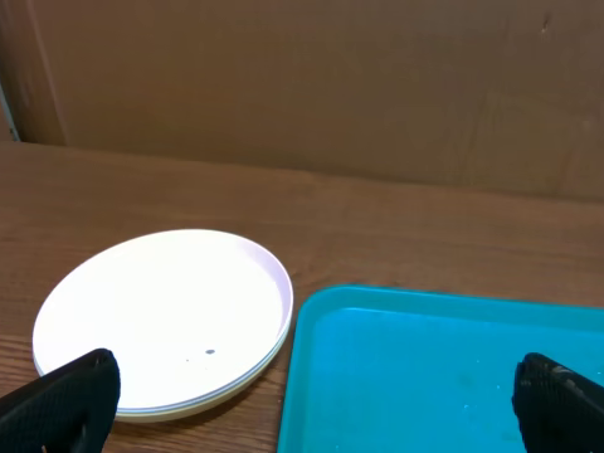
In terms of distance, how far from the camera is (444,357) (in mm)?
313

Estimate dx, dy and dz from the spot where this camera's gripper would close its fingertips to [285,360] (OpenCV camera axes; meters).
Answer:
(-0.015, 0.067, 0.212)

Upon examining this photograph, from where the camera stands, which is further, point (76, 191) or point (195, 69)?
point (195, 69)

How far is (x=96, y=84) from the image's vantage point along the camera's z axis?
61.8cm

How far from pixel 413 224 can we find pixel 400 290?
0.15 m

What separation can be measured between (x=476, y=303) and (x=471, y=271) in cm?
7.0

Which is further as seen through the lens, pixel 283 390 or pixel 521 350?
pixel 521 350

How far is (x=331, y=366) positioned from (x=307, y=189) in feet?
1.00

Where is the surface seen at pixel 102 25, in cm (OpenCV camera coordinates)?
(-27.4, -27.6, 57.0)

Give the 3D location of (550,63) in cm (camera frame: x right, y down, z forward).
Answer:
(31.3, -20.5, 49.8)

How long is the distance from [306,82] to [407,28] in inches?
5.72

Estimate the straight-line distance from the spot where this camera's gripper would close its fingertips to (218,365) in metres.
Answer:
0.21

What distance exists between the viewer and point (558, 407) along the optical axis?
7.7 centimetres

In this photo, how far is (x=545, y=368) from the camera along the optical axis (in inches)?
3.26

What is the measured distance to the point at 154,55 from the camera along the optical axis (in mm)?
577

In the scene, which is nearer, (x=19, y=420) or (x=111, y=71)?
(x=19, y=420)

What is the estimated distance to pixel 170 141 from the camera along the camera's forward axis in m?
0.64

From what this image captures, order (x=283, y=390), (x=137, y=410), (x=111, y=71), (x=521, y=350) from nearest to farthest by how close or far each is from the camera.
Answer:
(x=137, y=410) → (x=283, y=390) → (x=521, y=350) → (x=111, y=71)

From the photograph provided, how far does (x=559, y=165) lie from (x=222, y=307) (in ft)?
1.68

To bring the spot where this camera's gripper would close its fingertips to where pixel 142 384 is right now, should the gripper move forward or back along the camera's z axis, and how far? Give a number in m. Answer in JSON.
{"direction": "forward", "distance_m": 0.180}

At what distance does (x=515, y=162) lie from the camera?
57.2cm

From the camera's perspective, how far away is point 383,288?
36.2cm

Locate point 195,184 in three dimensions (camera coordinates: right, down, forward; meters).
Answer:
(-0.143, -0.057, 0.558)

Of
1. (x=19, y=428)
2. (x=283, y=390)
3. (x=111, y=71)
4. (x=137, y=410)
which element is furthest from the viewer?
(x=111, y=71)

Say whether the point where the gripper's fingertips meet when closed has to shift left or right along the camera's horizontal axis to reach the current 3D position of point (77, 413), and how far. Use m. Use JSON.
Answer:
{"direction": "left", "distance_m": 0.047}

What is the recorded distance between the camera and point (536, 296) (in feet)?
1.26

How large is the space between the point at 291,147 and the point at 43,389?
1.832ft
